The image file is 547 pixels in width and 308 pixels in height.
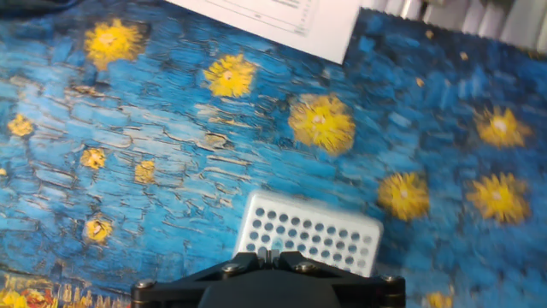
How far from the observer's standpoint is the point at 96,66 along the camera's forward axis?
388mm

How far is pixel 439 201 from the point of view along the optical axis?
1.256 ft

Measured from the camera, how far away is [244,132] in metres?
0.385

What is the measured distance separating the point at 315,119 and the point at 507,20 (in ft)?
0.706

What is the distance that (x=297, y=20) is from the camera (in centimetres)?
38.4

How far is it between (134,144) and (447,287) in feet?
1.115

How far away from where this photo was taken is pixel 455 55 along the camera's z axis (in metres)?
0.386

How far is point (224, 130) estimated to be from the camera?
1.270ft

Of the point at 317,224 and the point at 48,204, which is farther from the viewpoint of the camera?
the point at 48,204

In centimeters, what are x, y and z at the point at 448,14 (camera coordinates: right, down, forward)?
(17.2, -13.6, 38.8)

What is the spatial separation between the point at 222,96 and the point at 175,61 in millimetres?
59

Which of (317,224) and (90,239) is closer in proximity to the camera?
(317,224)

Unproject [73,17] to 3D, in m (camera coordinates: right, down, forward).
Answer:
(-0.202, -0.132, 0.386)

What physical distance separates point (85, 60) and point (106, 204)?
0.145 m

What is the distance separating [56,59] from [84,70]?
0.030 metres

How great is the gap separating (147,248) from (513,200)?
36.4 centimetres

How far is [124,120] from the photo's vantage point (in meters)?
0.387

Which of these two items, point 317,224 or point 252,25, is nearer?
point 317,224

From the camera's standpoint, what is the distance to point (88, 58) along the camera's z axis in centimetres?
38.8

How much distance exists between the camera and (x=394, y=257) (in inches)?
15.03

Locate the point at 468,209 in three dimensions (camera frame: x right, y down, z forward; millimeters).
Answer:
(190, 58, 383)
